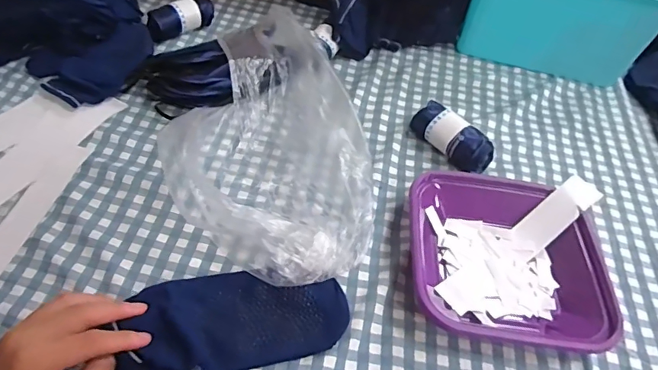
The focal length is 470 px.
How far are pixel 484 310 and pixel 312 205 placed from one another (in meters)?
0.20

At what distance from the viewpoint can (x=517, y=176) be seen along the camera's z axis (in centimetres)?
58.2

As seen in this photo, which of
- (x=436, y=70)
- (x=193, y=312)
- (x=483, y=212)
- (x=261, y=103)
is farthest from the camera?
(x=436, y=70)

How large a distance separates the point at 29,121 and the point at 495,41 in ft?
2.08

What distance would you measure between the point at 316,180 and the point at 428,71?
0.28 metres

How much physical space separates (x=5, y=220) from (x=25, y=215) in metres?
0.02

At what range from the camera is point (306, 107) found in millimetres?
574

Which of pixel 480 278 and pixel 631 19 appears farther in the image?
pixel 631 19

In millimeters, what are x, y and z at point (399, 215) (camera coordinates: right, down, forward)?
(74, 32, 513)

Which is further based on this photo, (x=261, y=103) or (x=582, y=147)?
(x=582, y=147)

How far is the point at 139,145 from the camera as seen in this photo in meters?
0.53

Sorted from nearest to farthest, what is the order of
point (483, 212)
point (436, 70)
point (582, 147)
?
point (483, 212) < point (582, 147) < point (436, 70)

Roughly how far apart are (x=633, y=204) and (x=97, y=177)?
61.1 centimetres

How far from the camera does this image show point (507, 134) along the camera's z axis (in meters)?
0.63

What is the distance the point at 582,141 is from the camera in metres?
0.64

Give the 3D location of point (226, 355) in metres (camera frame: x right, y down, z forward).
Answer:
(-0.086, 0.143, 0.388)

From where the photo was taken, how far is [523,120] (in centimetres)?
65.4

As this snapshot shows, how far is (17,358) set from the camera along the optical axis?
30.7 centimetres

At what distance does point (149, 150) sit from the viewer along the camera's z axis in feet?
1.73

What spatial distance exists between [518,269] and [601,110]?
334mm

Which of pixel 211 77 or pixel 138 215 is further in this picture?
pixel 211 77

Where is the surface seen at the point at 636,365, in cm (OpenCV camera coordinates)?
(27.7, 16.4, 44.6)

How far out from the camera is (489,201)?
1.713ft
